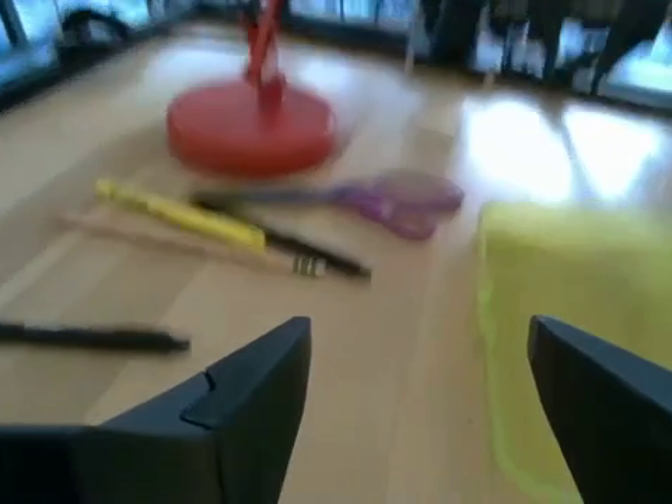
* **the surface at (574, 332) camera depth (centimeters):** 9
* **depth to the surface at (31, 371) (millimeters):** 228
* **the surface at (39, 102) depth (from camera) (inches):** 17
